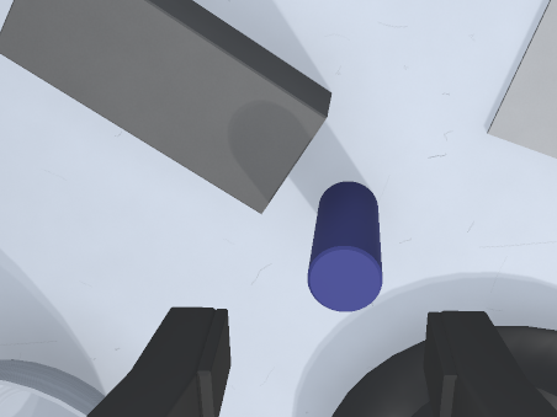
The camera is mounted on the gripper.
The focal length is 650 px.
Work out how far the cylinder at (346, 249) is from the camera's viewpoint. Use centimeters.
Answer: 25.0cm
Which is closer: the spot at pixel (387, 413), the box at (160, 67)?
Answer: the box at (160, 67)
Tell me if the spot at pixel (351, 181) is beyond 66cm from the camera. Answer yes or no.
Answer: no
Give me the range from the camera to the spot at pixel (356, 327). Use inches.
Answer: 13.8in
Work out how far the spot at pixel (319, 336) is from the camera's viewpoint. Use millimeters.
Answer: 356mm
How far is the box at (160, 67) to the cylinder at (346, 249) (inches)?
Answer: 4.1in
